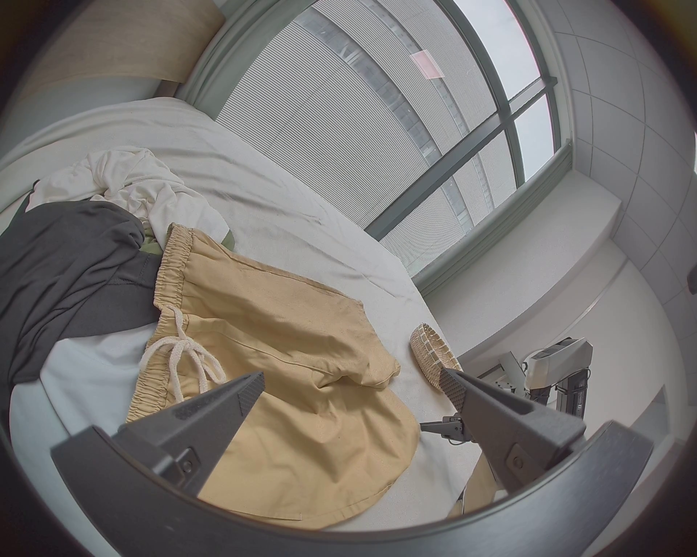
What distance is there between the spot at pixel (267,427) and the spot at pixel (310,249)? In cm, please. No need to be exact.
45 cm
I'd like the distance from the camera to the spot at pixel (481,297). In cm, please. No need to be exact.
164 cm
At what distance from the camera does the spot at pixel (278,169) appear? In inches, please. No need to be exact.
33 in
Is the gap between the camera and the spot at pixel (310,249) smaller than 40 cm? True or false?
false
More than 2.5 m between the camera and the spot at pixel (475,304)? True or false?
false
